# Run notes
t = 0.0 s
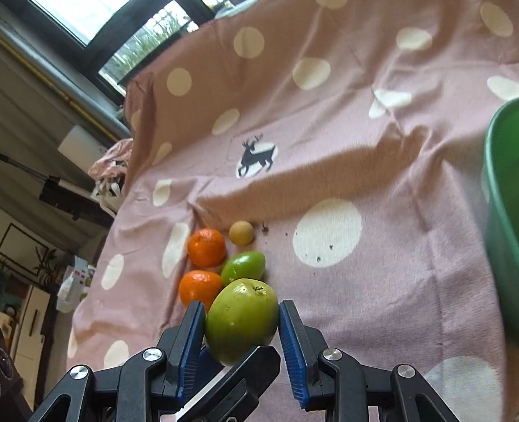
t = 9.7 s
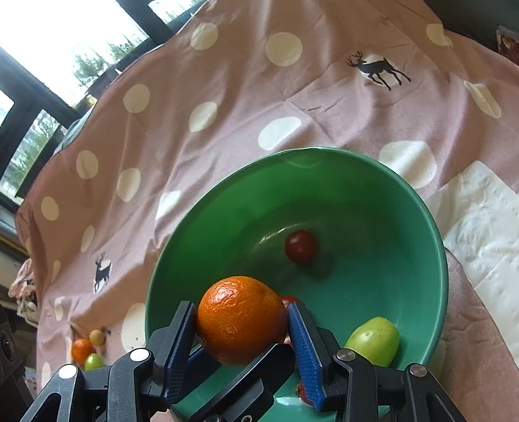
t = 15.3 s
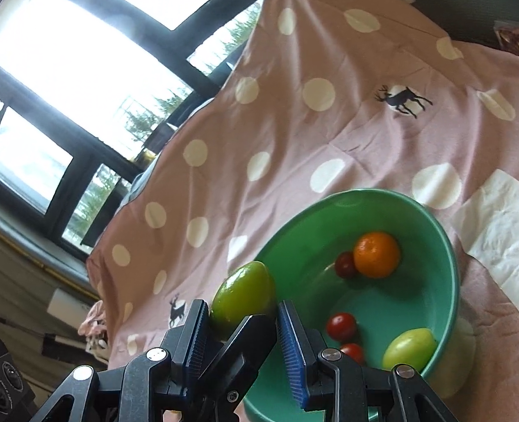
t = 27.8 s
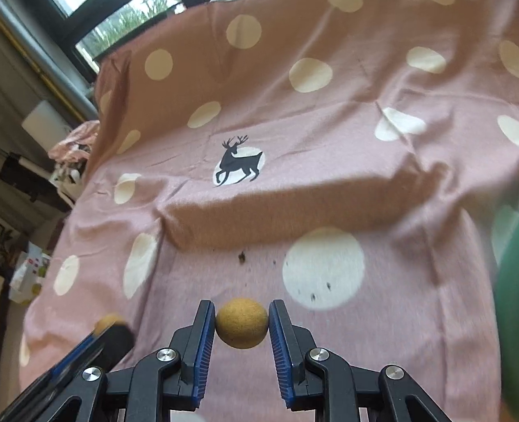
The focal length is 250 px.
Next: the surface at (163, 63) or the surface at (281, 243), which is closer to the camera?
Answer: The surface at (281, 243) sits closer.
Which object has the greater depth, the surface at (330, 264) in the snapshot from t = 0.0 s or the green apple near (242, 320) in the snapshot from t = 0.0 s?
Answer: That would be the surface at (330, 264) in the snapshot from t = 0.0 s.
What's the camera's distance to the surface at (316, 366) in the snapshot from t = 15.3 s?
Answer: Roughly 70 mm from the viewpoint.
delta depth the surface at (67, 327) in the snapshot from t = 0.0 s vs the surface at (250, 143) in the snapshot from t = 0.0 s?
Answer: The surface at (67, 327) in the snapshot from t = 0.0 s sits 849 mm further back.
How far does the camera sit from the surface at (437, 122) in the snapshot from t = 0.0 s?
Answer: Close to 196 mm.
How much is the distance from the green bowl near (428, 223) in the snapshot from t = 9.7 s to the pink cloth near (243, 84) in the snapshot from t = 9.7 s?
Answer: 412 mm or so.
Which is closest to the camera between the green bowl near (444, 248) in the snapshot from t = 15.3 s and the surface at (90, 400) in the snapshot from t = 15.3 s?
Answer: That would be the surface at (90, 400) in the snapshot from t = 15.3 s.
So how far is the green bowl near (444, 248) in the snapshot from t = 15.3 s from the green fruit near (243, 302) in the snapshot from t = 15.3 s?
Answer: 127 mm or so.
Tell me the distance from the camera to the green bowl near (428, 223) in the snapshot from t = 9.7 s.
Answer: It's 109 mm away.
